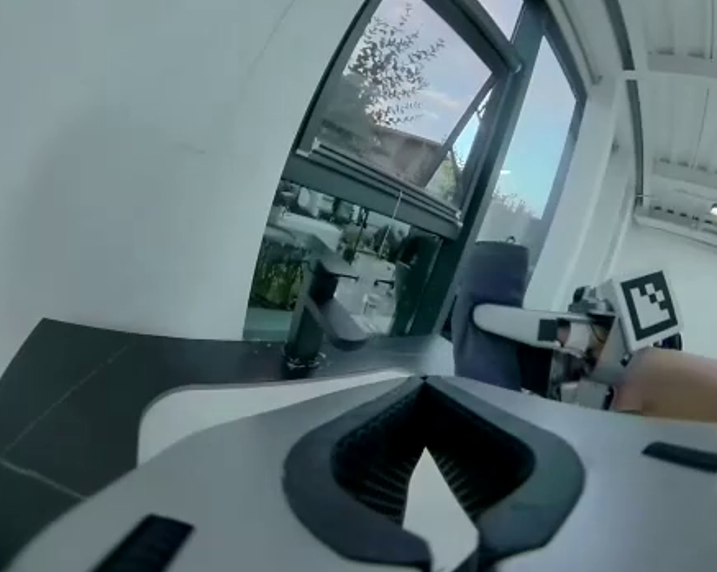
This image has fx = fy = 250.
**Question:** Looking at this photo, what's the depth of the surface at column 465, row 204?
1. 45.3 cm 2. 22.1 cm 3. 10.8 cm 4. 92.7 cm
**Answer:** 4. 92.7 cm

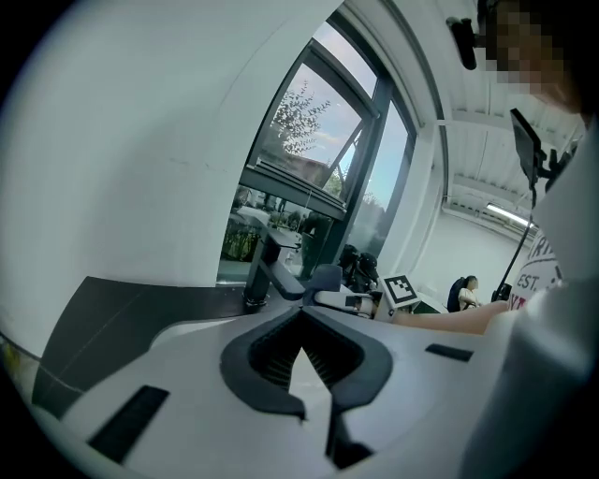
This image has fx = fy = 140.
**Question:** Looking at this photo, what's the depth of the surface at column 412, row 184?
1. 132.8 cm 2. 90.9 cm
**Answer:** 1. 132.8 cm

